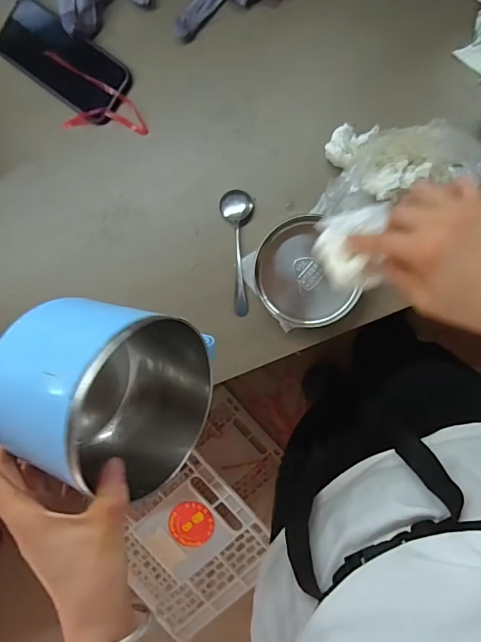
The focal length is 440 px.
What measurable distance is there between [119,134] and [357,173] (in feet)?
1.052

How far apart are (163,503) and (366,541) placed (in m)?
0.646

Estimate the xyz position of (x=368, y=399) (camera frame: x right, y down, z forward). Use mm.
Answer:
(208, 129, 699)

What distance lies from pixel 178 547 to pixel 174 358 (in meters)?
0.667

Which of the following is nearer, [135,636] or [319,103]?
[135,636]

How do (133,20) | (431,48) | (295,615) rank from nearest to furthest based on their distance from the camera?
(295,615), (431,48), (133,20)

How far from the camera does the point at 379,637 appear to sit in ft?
0.736

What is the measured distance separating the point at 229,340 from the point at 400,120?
34.5 cm

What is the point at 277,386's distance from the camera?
4.454 feet

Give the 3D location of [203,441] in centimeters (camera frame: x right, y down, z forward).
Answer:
(-11.2, 37.4, 136.2)

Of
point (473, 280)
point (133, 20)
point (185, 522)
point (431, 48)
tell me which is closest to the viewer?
point (473, 280)

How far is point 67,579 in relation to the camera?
29.1 cm

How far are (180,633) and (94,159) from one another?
35.24 inches

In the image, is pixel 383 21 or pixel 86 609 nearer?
pixel 86 609

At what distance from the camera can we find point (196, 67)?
1.899ft

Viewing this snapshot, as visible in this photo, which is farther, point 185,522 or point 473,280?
point 185,522

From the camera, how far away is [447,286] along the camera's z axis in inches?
11.77

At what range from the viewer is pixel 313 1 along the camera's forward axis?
1.809ft

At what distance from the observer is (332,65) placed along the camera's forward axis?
0.554m

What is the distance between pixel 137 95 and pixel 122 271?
0.726 ft

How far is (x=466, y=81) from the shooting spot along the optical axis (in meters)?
0.524

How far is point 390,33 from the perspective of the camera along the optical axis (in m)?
0.543

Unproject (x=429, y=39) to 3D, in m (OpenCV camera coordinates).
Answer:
(0.228, -0.338, 0.534)
